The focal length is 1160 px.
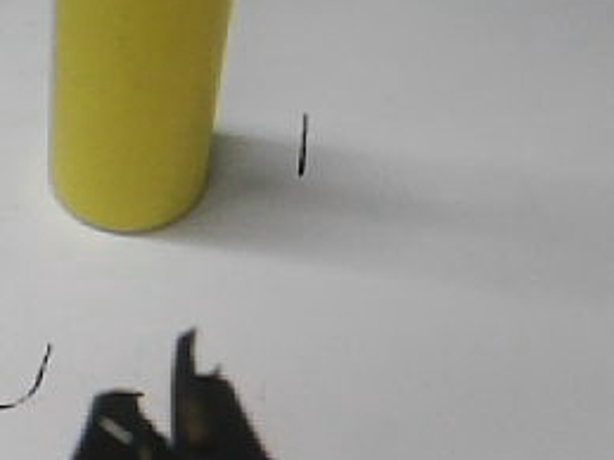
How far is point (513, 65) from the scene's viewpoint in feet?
1.820

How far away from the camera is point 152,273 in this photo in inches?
17.05

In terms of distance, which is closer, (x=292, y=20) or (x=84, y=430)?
(x=84, y=430)

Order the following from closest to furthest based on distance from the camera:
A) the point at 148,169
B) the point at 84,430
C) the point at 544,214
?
1. the point at 84,430
2. the point at 148,169
3. the point at 544,214

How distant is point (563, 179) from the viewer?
1.668ft

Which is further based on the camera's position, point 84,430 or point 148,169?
point 148,169

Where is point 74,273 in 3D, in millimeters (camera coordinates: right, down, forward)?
(-86, 17, 426)

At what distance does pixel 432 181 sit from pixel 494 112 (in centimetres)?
5.7

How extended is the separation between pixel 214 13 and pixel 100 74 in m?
0.044

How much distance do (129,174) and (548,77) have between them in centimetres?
22.3

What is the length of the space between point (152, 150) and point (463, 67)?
18.7 centimetres

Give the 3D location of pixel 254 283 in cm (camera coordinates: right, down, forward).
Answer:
(-2.0, 2.0, 43.9)

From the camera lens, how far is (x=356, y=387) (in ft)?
1.363

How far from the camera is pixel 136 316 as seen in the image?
419 mm

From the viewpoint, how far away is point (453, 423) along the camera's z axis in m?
0.412

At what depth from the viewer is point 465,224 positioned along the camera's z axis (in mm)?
480

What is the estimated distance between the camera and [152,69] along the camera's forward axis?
15.28 inches

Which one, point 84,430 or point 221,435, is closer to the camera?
point 221,435

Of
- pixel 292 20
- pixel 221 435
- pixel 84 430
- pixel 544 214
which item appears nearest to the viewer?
pixel 221 435

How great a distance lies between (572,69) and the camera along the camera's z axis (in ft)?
1.838

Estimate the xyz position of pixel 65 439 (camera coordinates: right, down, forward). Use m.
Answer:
(-0.079, 0.069, 0.379)

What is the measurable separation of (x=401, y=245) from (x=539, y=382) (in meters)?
0.073

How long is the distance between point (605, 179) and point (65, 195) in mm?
228
